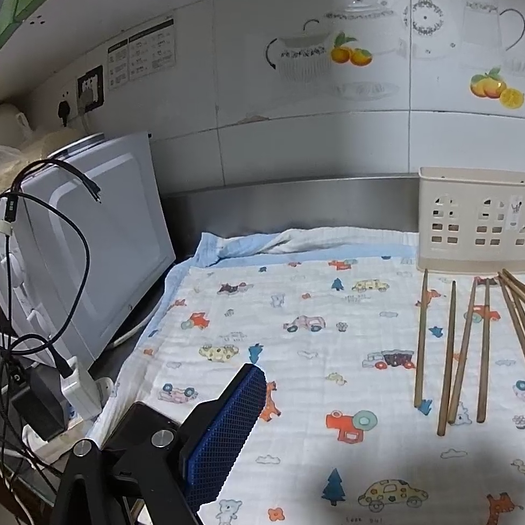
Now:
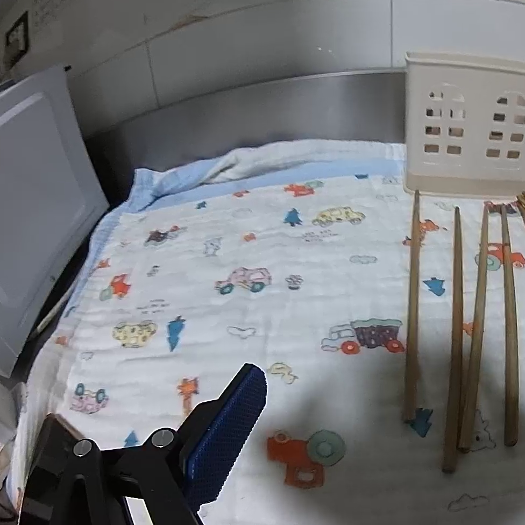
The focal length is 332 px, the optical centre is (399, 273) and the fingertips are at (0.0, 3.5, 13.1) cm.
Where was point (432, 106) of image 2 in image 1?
[437, 209]
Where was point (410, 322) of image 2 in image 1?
[419, 352]
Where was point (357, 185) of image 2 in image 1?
[383, 264]
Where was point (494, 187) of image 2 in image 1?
[482, 266]
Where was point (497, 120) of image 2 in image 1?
[483, 217]
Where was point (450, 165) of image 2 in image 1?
[449, 251]
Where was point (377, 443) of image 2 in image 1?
[397, 418]
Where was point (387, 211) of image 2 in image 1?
[404, 283]
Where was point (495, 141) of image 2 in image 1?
[481, 233]
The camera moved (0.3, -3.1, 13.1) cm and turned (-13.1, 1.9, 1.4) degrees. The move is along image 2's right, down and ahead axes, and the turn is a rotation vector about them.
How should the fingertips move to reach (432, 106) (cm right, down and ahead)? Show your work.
In image 1: (437, 209)
Lens distortion: too large to triangulate
Depth by eye ~ 27.5 cm
Right of the camera ~ 3.0 cm
Down from the camera ~ -15.3 cm
Offset = (right, down, depth) - fingertips = (3.0, -15.3, 27.5) - (0.0, 3.5, 13.1) = (3.0, -18.8, 14.4) cm
Would closing now pinch that exact spot? no
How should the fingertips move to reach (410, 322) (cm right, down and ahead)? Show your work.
In image 1: (419, 352)
Lens distortion: small
With the camera's turn undone = (419, 352) rotated by (13.1, -1.9, -1.4) degrees = (408, 274)
Shift in y = 274 - 322 = -48 px
Pixels from centre = 274 - 273 = 1 px
Depth = (focal length * move down - pixels from centre * move ahead) / shift = (332 * (-3.1) - 1 * 13.1) / (-48) = (-1029.2 - 13.1) / (-48) = -1042.3 / (-48) = 21.7 cm
Right of the camera = (x - centre x) * depth / focal length = (410 - 399) * 21.7 / 332 = 0.7 cm
Down from the camera = (y - centre y) * depth / focal length = (322 - 273) * 21.7 / 332 = 3.2 cm
Offset = (right, down, depth) - fingertips = (0.7, 3.2, 21.7) - (0.0, 3.5, 13.1) = (0.7, -0.3, 8.6) cm
Would closing now pinch that exact spot? no
